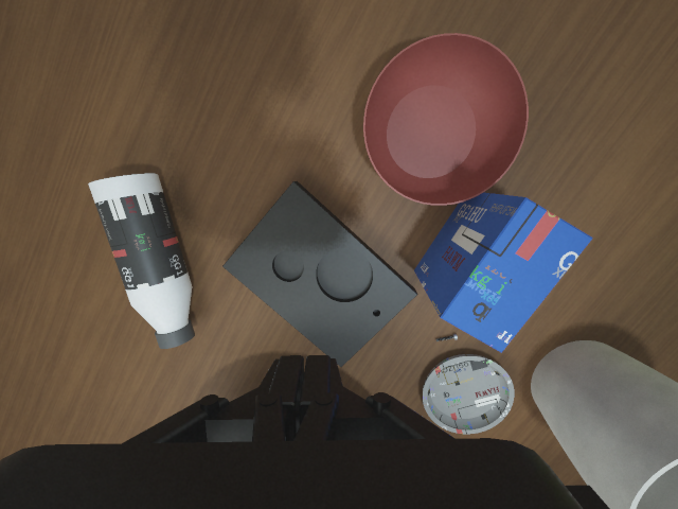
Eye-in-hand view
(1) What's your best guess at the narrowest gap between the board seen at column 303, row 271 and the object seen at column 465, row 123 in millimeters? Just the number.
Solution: 50
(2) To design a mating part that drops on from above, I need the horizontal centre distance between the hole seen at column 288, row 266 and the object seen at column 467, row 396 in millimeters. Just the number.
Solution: 201
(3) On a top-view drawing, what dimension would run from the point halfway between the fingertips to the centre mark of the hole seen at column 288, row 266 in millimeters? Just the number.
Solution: 44
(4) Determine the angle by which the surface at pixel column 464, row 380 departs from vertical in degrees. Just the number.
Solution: 90
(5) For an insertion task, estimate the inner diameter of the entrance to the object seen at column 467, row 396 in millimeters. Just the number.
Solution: 73
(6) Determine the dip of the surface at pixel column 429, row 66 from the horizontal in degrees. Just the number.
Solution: 58
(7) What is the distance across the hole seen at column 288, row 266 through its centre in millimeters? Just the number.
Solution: 28
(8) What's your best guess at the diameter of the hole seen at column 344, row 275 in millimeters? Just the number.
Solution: 49
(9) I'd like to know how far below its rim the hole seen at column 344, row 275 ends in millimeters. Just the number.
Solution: 7
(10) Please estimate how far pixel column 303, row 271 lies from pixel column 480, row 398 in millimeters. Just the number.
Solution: 206
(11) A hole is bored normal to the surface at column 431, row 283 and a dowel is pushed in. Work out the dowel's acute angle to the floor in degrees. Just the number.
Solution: 0
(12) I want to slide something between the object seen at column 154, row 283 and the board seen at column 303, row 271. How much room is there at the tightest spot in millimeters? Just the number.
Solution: 32
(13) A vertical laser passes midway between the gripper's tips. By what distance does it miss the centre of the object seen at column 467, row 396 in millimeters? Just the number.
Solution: 171
